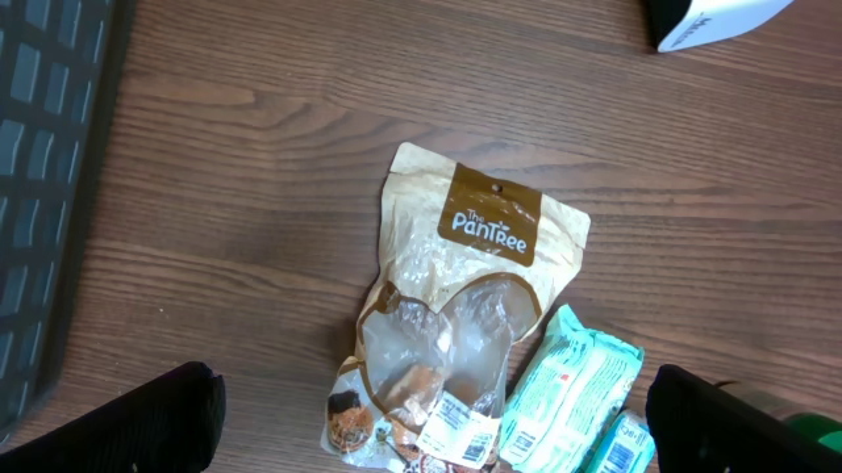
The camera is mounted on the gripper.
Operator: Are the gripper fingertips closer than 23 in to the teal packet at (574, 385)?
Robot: yes
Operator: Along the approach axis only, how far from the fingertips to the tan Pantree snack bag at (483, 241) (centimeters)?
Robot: 18.5 cm
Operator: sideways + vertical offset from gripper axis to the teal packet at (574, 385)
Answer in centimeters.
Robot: right: 10.8 cm, down: 15.5 cm
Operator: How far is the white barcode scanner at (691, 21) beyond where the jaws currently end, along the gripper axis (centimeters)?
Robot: 25.2 cm
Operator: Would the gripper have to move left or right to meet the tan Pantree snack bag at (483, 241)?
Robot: right
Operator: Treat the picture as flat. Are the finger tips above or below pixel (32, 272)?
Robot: below
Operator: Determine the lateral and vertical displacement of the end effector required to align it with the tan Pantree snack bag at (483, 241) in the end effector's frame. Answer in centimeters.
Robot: right: 4.1 cm, down: 5.5 cm
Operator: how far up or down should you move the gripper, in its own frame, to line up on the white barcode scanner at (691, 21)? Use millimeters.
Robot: up: 78 mm
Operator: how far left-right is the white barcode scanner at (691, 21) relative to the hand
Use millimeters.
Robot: right: 182 mm
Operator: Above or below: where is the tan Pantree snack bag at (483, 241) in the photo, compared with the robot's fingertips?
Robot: above
